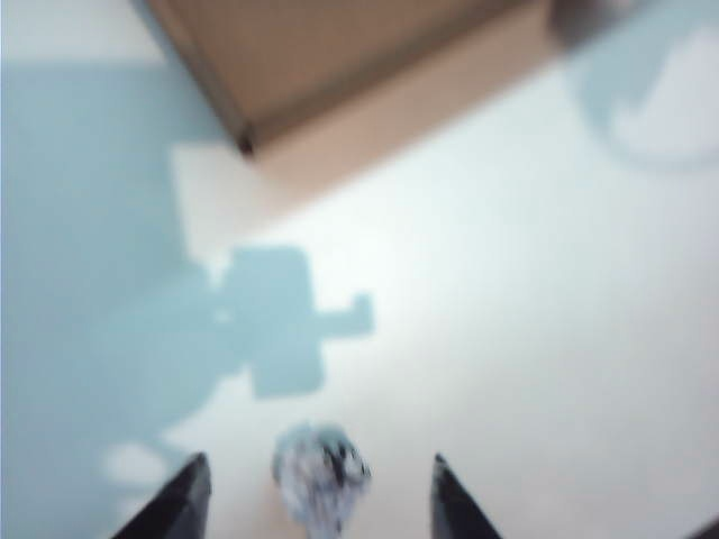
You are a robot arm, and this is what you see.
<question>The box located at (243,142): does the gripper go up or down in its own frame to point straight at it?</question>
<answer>Up.</answer>
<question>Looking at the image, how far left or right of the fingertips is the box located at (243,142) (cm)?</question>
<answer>4.4 centimeters left.</answer>
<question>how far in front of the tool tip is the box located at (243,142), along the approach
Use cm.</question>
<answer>14.5 centimeters.</answer>
